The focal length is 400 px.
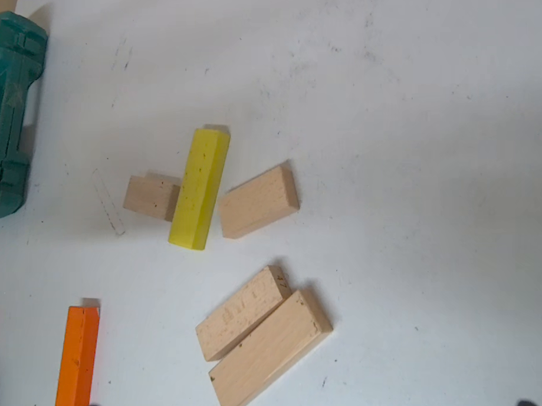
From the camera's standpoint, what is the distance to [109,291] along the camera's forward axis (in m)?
0.378

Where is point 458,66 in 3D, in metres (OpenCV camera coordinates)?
(0.113, -0.076, 0.231)

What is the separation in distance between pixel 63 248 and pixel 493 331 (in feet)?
1.346

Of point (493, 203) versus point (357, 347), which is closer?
point (493, 203)

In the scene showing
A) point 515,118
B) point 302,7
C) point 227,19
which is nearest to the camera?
point 515,118

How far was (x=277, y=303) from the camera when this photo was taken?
25.5cm

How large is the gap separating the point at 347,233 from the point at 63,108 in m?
0.409

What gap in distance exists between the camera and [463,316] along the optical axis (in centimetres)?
20.3

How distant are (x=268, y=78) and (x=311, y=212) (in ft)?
0.370

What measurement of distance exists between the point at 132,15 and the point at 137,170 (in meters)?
0.180

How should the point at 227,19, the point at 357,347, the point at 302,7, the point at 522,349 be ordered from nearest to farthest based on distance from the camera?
1. the point at 522,349
2. the point at 357,347
3. the point at 302,7
4. the point at 227,19

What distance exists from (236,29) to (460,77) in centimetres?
20.0

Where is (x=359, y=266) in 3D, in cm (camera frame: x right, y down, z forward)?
(5.5, 3.6, 24.1)

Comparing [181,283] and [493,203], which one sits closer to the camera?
[493,203]

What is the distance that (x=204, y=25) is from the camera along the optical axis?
37.6 cm

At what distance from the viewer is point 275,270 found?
269mm

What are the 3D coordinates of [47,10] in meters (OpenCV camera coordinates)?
(-0.315, -0.255, 0.585)

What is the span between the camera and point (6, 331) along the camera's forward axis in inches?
18.48

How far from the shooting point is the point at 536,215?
7.61 inches

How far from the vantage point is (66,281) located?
41.9cm

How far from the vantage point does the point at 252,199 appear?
0.931ft

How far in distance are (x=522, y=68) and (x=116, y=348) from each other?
36.1 cm

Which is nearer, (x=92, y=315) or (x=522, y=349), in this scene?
(x=522, y=349)
